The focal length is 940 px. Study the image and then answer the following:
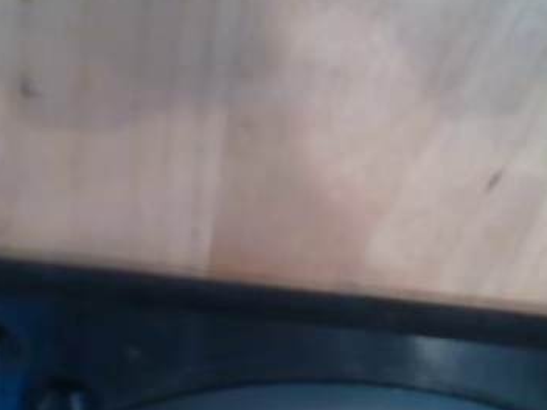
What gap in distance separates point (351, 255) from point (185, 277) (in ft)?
0.079

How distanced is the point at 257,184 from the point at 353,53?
0.023m

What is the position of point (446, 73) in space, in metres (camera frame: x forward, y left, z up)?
(0.111, -0.020, 0.015)

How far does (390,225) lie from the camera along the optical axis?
128 millimetres

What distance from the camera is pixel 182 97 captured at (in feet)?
0.372

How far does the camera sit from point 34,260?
0.134 m

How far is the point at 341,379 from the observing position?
0.142 metres

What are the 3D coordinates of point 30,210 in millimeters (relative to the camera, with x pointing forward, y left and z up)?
(127, 33, -1)

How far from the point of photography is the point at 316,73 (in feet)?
0.364

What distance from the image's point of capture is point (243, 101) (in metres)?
0.114

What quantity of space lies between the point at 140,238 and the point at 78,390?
0.032m

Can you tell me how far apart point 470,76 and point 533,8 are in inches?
0.42

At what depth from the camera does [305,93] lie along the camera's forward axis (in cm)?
11.3

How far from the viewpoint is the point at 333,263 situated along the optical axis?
0.134m

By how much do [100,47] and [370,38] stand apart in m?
0.031

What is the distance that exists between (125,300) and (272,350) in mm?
23

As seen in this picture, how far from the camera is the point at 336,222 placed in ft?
0.420

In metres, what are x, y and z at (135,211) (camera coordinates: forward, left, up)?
(0.127, 0.019, -0.001)
